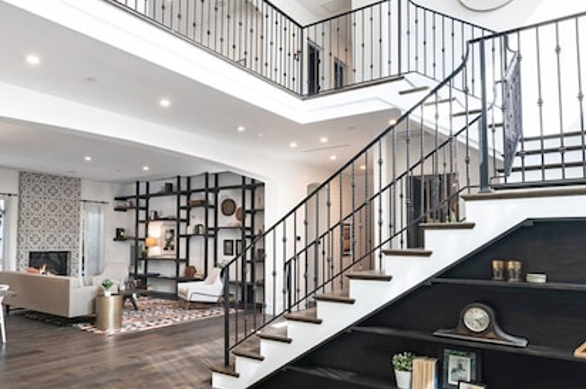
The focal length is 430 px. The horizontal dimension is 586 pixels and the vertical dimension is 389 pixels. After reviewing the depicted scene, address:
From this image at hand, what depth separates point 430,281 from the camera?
316 centimetres

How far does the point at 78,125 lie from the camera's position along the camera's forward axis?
5122 mm

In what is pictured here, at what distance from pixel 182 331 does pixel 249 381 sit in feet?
10.1

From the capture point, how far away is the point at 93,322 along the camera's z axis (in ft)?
23.2

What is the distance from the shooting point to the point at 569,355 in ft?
8.81

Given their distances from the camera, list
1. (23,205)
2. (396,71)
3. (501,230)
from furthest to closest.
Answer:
(23,205) → (396,71) → (501,230)

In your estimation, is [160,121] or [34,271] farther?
[34,271]

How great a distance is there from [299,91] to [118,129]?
3.04 meters

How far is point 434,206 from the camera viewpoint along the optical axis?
11.7 feet

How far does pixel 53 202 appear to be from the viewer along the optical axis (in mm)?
10664

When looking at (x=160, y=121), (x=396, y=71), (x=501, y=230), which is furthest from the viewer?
(x=396, y=71)

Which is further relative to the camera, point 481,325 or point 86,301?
point 86,301

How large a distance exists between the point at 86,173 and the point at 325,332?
30.5 ft

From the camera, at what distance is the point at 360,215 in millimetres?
9098

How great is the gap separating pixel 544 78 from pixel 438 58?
1601mm

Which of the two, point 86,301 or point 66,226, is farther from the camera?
point 66,226

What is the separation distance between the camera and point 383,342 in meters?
3.51

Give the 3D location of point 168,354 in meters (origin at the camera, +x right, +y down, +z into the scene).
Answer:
(-1.57, 2.01, 5.18)

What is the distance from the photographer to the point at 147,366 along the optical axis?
4.63 m

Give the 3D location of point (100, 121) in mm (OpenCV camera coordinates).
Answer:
(-2487, -937, 5370)

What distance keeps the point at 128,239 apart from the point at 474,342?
1087cm

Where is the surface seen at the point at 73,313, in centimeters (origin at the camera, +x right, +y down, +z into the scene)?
(-362, 195, 668)

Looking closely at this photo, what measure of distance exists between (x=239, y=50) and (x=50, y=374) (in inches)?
258
